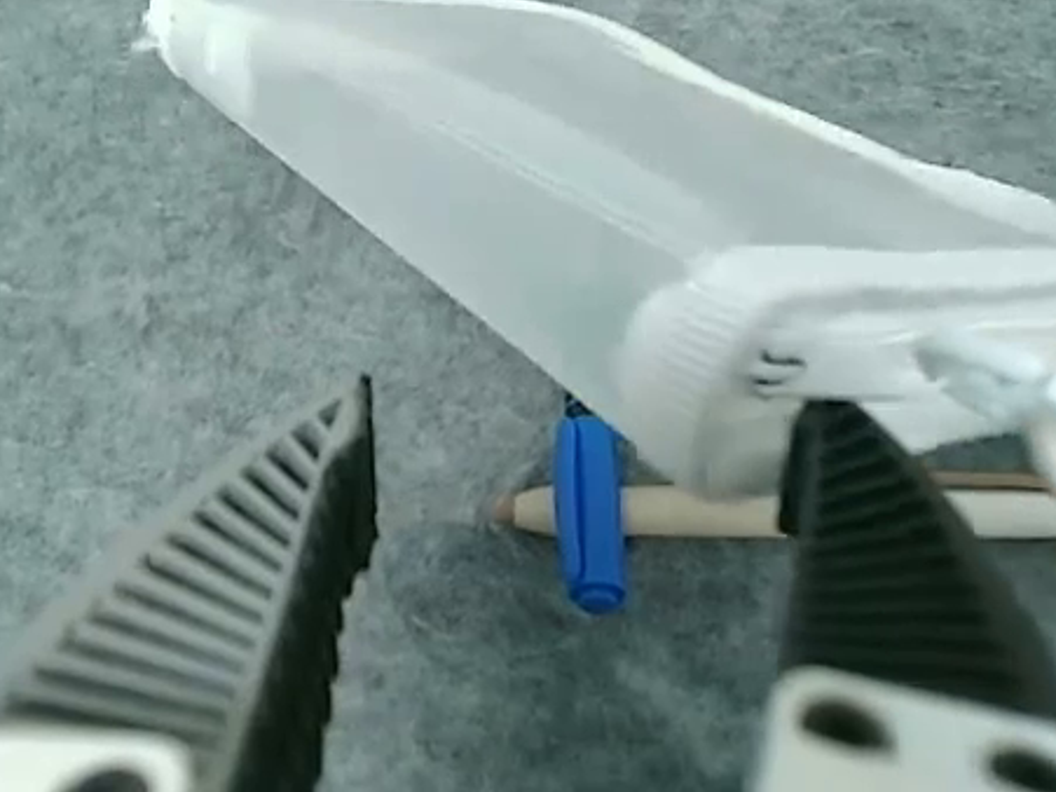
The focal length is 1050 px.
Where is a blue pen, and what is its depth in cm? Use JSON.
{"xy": [586, 511], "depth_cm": 21.3}
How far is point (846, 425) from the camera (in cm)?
11.1
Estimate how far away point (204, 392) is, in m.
0.246
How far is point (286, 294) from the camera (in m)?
0.264
